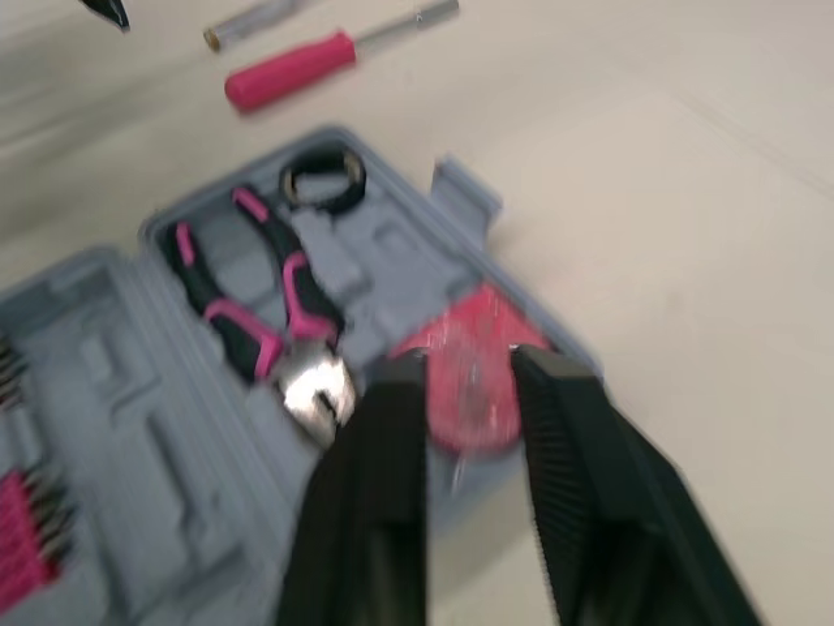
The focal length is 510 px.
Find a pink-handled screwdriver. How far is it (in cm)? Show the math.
Position in the image: (256, 85)
Edge pixels: (336, 33), (349, 65)
Size in pixels = sqrt((349 - 336)**2 + (65 - 33)**2) = 35 px
True size ~ 2.1 cm
Depth = focal length * true size / size in pixels = 510 * 2.1 / 35 = 30.6 cm
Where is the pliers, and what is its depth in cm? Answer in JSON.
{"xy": [302, 365], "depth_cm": 20.4}
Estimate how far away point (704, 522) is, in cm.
6.1
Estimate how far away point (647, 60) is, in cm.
34.4
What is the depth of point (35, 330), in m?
0.240
